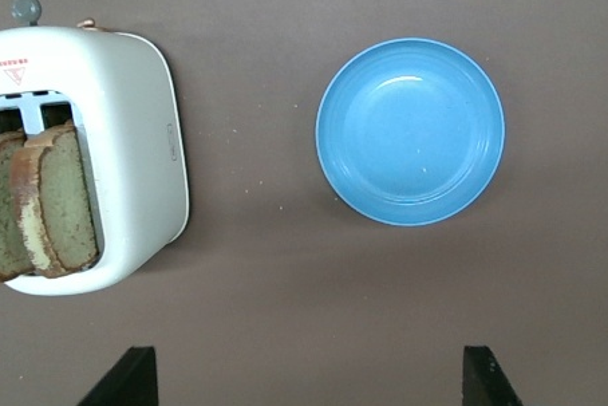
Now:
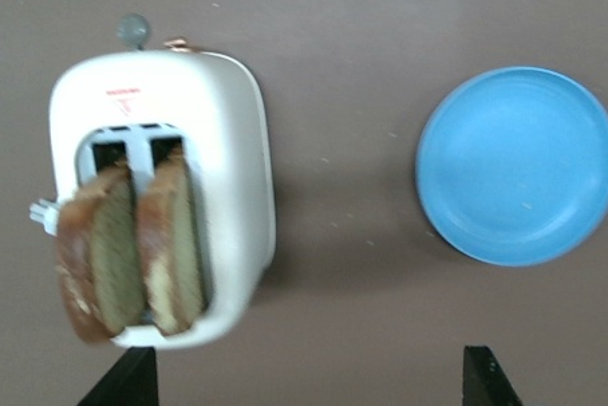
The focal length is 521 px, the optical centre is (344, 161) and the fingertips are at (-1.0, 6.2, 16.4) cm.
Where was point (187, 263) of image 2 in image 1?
[72, 213]
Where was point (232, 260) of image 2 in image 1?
[120, 213]
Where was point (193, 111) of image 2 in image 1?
[77, 79]
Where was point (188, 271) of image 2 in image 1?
[73, 220]
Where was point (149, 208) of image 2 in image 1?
[21, 160]
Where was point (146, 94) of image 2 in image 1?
[34, 64]
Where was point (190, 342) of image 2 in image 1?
[84, 288]
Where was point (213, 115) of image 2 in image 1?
[96, 83]
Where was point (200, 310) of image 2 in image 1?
[90, 257]
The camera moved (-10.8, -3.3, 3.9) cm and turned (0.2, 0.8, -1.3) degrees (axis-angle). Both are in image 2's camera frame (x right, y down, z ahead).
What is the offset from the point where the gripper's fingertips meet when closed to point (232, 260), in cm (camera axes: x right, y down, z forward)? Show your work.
Match in image 1: (120, 213)
Lens distortion: small
Corrected for the turn = (120, 213) rotated by (-0.2, -0.8, 1.3) degrees = (110, 210)
Disparity in x = 110 - 232 = -122 px
Pixels from centre = 110 - 344 = -234 px
Depth = (focal length × move right - pixels from centre × move ahead) / disparity = (521 × (-10.8) - (-234) × 3.9) / (-122) = (-5626.8 - (-912.6)) / (-122) = -4714.2 / (-122) = 38.6 cm
Right of the camera = (x - centre x) × depth / focal length = (232 - 344) × 38.6 / 521 = -8.3 cm
Down from the camera = (y - centre y) × depth / focal length = (260 - 161) × 38.6 / 521 = 7.3 cm
From the fingertips = (right, down, depth) - fingertips = (-8.3, 7.3, 38.6) - (-1.0, 6.2, 16.4) = (-7.3, 1.1, 22.2) cm
Between the fingers? no
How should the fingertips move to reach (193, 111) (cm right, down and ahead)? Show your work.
Match in image 1: (77, 79)
Lens distortion: small
Corrected for the turn = (77, 79) rotated by (-0.2, -0.8, 1.3) degrees = (70, 74)
Disparity in x = 70 - 193 = -123 px
Pixels from centre = 70 - 344 = -274 px
Depth = (focal length × move right - pixels from centre × move ahead) / disparity = (521 × (-10.8) - (-274) × 3.9) / (-123) = (-5626.8 - (-1068.6)) / (-123) = -4558.2 / (-123) = 37.1 cm
Right of the camera = (x - centre x) × depth / focal length = (193 - 344) × 37.1 / 521 = -10.8 cm
Down from the camera = (y - centre y) × depth / focal length = (111 - 161) × 37.1 / 521 = -3.6 cm
From the fingertips = (right, down, depth) - fingertips = (-10.8, -3.6, 37.1) - (-1.0, 6.2, 16.4) = (-9.8, -9.8, 20.7) cm
Between the fingers? no
